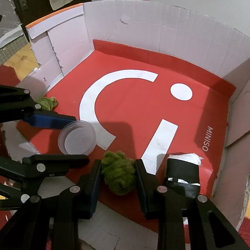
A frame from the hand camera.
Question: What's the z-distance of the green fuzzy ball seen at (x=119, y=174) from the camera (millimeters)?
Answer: Maybe 97mm.

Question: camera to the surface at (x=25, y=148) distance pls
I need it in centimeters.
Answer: About 12.2cm.

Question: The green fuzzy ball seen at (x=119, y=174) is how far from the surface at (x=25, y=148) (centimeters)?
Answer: Looks like 11.3cm.

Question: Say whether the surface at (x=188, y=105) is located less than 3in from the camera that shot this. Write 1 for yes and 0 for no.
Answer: 0

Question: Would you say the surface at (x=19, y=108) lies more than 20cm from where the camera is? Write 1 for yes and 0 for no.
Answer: 0

